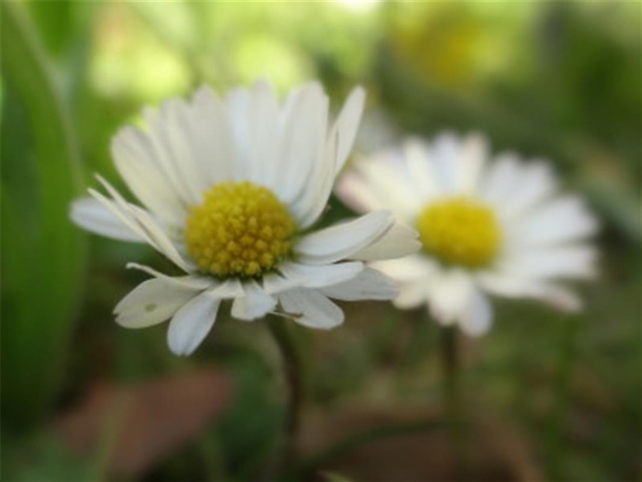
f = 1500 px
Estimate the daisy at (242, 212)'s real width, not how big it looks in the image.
1 in

